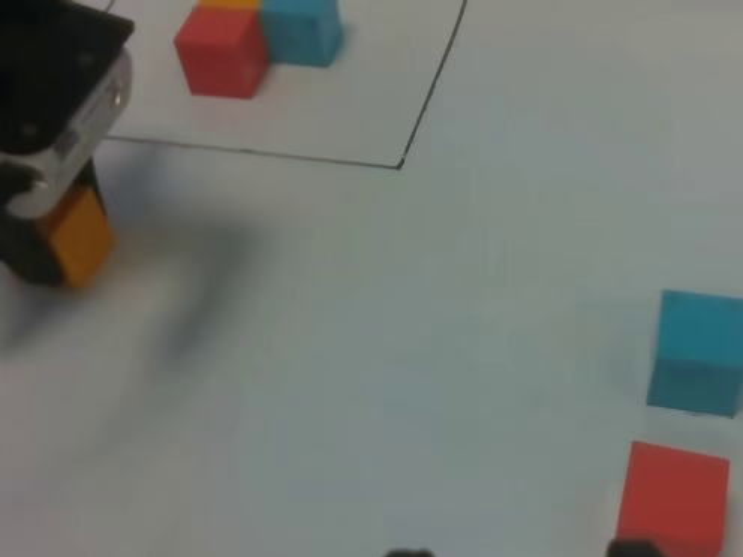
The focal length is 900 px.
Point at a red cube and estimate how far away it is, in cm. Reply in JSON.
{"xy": [674, 497], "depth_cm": 35.4}
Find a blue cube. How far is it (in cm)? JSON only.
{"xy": [700, 366], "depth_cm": 40.1}
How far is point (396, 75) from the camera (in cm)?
59.2
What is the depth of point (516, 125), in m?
0.56
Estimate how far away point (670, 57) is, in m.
0.60
